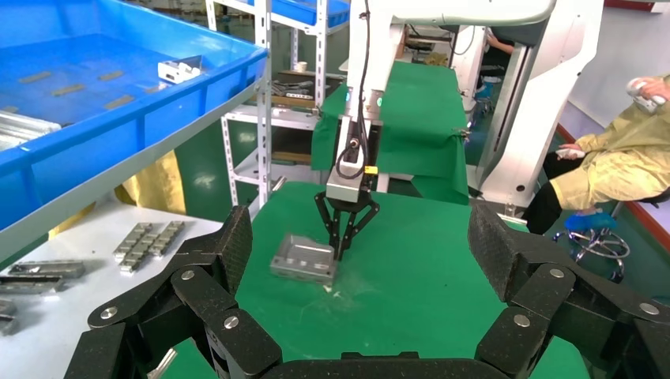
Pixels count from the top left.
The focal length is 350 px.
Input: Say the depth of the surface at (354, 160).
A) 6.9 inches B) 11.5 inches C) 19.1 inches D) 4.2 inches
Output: C
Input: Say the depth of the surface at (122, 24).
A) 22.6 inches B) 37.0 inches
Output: A
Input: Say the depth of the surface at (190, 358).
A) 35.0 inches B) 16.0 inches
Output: B
